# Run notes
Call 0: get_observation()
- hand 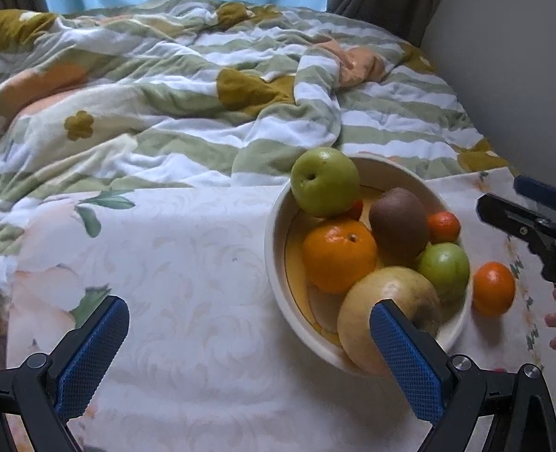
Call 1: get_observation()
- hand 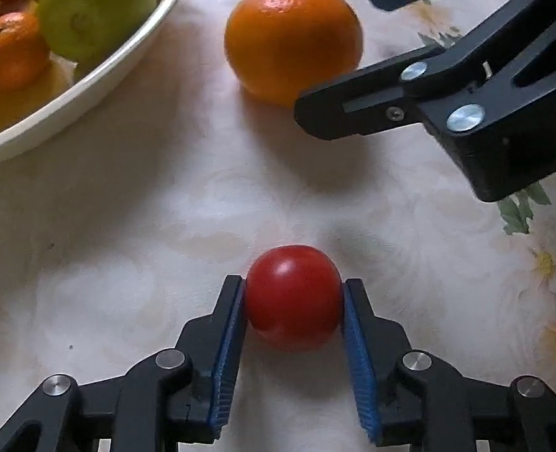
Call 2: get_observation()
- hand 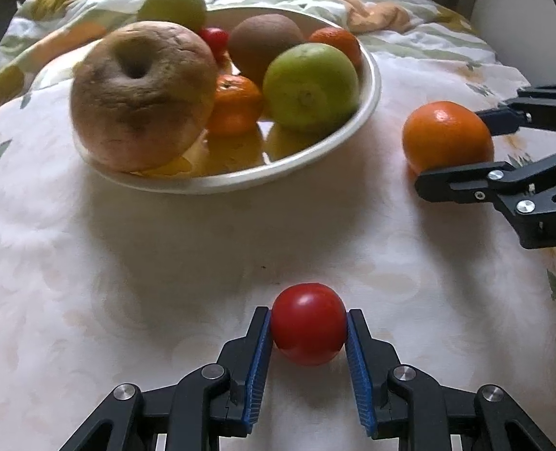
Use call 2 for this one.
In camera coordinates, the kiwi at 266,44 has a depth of 6.6 inches.
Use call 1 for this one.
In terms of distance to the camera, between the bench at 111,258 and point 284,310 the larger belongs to the bench at 111,258.
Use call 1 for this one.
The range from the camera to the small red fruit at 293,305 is 4.2 inches.
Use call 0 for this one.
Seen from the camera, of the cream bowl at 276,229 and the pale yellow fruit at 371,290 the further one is the cream bowl.
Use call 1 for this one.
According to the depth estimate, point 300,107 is 4.6 inches from the camera.
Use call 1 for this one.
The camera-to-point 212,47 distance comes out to 6.6 inches.
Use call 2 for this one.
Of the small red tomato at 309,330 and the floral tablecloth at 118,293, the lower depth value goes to the small red tomato.
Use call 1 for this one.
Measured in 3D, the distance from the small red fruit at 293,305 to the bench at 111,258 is 2.8 inches.
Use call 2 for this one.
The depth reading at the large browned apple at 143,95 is 3.8 inches.
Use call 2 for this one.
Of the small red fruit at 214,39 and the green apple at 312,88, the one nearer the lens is the green apple.
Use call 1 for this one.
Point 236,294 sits 4.4 inches from the camera.
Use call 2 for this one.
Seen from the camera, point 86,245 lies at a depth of 5.8 inches.
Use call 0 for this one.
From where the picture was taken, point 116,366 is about 7.0 inches away.
